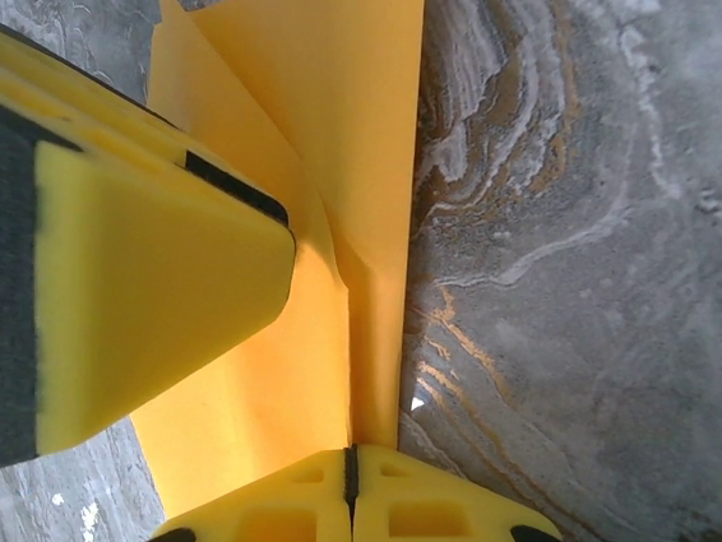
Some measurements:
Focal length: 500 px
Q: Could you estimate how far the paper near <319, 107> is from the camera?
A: 9.5 centimeters
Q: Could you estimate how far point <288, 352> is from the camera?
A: 10.1 centimeters
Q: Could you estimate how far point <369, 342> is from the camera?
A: 9.0 centimeters
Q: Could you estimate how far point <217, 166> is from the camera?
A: 9.4 centimeters
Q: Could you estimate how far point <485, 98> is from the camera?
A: 7.8 centimeters
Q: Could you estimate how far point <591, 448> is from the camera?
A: 7.0 centimeters
